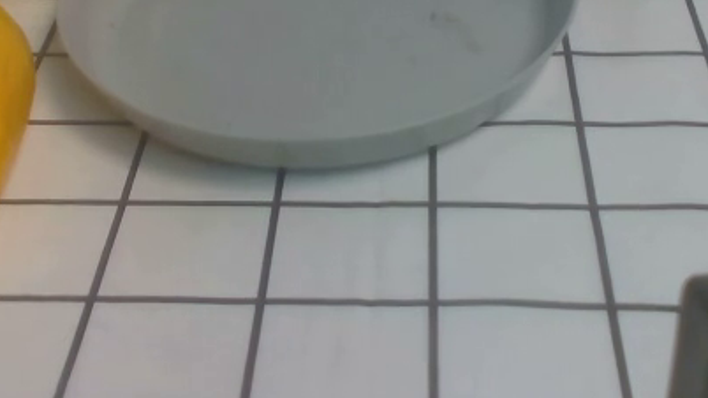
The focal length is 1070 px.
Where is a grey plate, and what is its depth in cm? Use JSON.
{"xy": [324, 13], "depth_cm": 41.2}
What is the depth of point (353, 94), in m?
0.37
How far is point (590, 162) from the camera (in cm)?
34.6
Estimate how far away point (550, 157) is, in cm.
34.9
